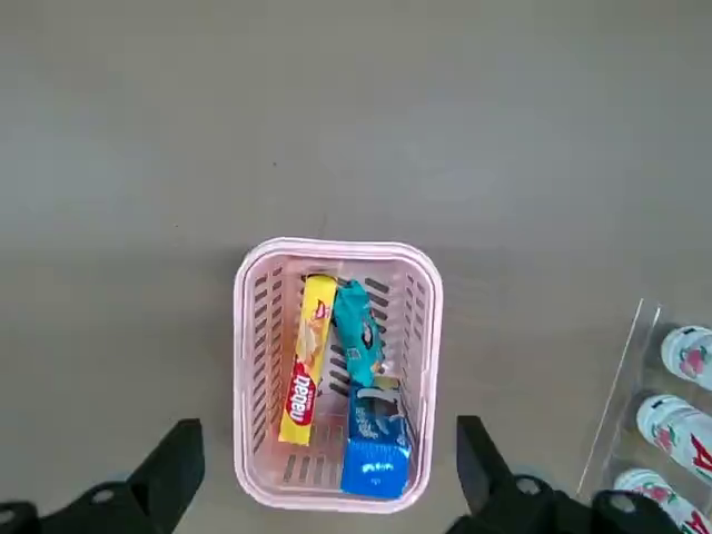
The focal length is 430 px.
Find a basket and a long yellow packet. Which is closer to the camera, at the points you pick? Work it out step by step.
Basket: at (339, 245), depth ≈ 40.4 cm
Long yellow packet: at (303, 362), depth ≈ 47.8 cm
Depths: 40.4 < 47.8
Closer: basket
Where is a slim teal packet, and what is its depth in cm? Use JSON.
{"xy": [358, 334], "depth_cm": 52.0}
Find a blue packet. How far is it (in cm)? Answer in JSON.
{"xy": [373, 460], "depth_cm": 40.2}
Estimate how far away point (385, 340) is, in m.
0.57
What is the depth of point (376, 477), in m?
0.40
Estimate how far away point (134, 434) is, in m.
0.59
